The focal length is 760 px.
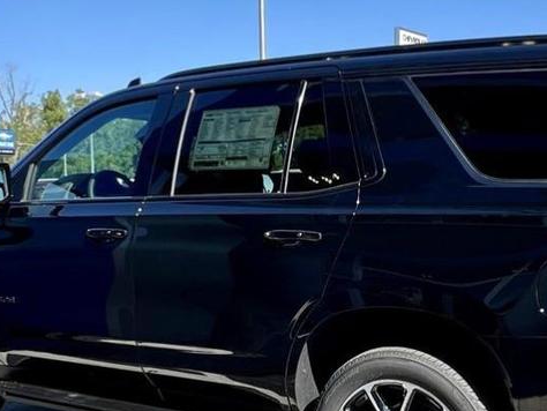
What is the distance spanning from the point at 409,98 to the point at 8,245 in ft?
7.97

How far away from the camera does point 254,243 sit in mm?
3322

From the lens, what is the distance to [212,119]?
147 inches

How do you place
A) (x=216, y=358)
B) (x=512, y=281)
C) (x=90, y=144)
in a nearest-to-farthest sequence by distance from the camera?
(x=512, y=281) < (x=216, y=358) < (x=90, y=144)

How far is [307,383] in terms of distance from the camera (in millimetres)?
3256

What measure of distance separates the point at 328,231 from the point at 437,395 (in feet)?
2.60

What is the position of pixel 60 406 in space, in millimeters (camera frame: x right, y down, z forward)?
(-1115, 1062, 4084)

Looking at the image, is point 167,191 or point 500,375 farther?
point 167,191

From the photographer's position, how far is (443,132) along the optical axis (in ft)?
9.83

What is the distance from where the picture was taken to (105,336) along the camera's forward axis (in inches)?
152

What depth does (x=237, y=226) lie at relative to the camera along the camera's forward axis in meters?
3.40

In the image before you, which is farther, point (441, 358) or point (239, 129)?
point (239, 129)

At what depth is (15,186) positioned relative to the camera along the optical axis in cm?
447

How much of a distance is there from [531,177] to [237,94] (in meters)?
1.52

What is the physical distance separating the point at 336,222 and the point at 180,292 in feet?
2.90

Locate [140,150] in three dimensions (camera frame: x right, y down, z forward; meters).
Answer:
(-0.67, -0.27, 4.00)

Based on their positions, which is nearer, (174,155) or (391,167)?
(391,167)

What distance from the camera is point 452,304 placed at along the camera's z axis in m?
2.76

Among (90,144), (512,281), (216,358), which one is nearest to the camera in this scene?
(512,281)

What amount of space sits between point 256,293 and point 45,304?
1406 mm

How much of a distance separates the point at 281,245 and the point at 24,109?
41.4 metres

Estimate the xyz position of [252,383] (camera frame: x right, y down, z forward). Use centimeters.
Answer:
(-9, 79, 336)

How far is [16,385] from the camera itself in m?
4.42
